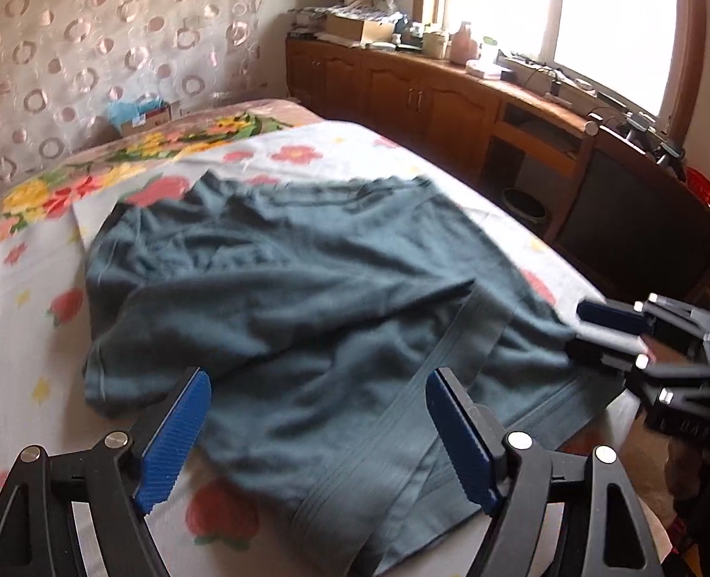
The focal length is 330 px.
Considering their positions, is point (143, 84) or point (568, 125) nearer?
point (568, 125)

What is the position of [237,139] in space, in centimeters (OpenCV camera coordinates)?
(-37.8, -49.9, 98.6)

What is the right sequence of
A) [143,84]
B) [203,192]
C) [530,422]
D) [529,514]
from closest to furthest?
1. [529,514]
2. [530,422]
3. [203,192]
4. [143,84]

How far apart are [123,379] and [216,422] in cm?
6.0

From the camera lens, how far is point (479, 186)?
128.3cm

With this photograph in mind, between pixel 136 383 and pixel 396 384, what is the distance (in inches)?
5.32

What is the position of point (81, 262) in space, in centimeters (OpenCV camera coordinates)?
(-21.8, -2.2, 20.2)

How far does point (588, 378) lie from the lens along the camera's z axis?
6.81 inches

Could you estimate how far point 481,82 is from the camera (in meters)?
1.016

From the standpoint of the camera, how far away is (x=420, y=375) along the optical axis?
16.9 centimetres

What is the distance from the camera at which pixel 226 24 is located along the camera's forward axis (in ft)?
4.405

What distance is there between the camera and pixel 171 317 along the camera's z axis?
0.160 meters

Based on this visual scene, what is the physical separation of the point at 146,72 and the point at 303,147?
5.634 ft

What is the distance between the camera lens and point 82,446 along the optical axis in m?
0.115

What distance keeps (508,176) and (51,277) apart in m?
1.615

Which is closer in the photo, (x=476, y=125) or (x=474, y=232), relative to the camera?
(x=474, y=232)

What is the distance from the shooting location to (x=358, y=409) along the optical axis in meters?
0.152
